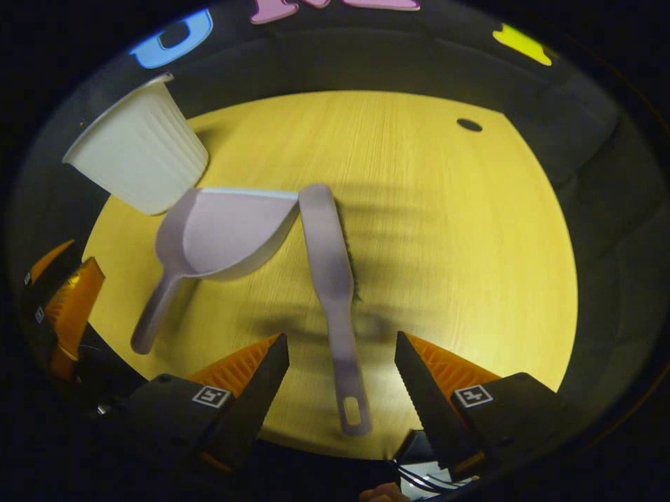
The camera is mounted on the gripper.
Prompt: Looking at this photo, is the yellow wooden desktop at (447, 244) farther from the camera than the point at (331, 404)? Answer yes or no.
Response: yes

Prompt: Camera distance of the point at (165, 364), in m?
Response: The depth is 0.192 m.

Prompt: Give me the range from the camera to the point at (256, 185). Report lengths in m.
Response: Its depth is about 0.261 m.

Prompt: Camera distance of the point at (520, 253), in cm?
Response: The depth is 18.8 cm.

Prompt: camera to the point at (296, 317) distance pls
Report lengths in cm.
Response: That's 19.7 cm.

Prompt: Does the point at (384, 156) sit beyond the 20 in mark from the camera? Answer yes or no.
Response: no

